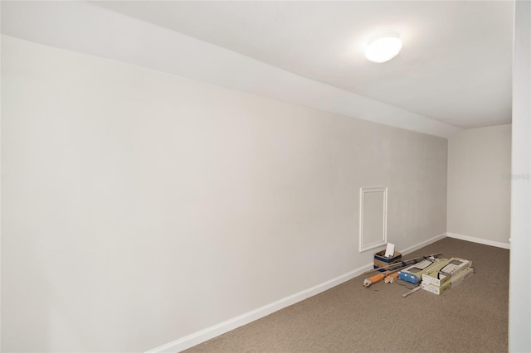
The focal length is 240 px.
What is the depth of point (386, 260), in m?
3.328
